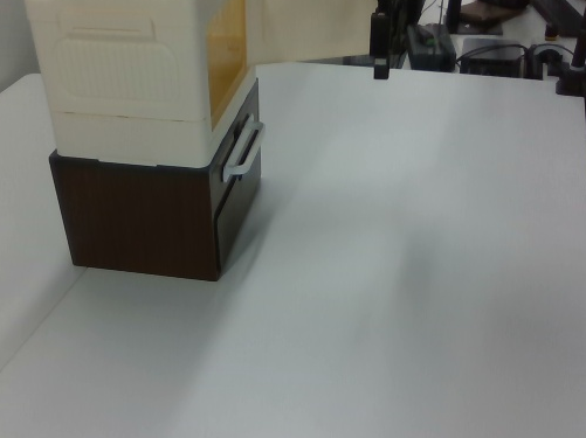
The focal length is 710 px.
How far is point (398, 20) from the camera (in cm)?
102.3
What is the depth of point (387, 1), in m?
1.00
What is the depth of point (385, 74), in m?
1.05
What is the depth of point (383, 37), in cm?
100.0
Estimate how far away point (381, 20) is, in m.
0.99
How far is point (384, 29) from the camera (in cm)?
99.4
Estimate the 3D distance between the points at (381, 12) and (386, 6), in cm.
1.0
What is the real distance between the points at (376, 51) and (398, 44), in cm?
12.2
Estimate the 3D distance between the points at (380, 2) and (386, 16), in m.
0.03
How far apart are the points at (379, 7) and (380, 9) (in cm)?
0.4
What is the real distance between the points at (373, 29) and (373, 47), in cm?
2.5
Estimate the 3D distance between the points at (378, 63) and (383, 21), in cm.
6.9
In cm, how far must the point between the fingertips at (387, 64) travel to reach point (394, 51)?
4.3
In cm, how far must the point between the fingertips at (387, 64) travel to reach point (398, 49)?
4.4
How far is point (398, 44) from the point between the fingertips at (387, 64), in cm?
4.6
